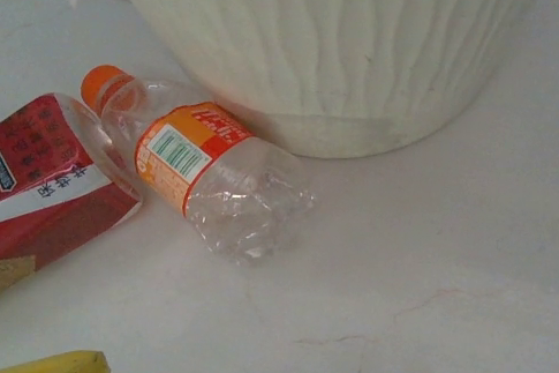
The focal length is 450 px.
Query: Measure the width of the orange-capped bottle near <209, 173> from the image. Measure in centimeters. Reply in plain English.
Result: Approximately 6 centimetres.
Query: I'm wondering how far the bin near <341, 30> is from the orange-capped bottle near <209, 173>. Measure in centimeters. Reply in plain English.
Result: Straight line: 10 centimetres.
Query: Quick one: depth of the orange-capped bottle near <209, 173> in centimeters? Reply in plain English.
Result: Its depth is about 22 centimetres.
